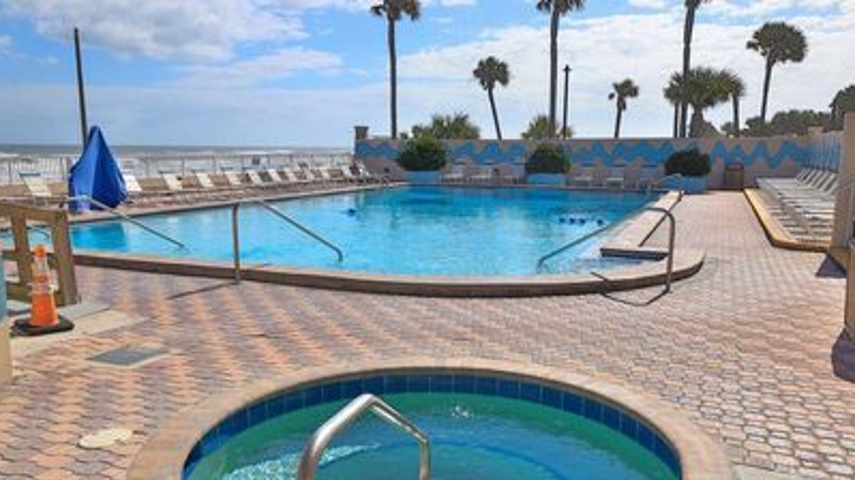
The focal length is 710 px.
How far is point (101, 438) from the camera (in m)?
3.861
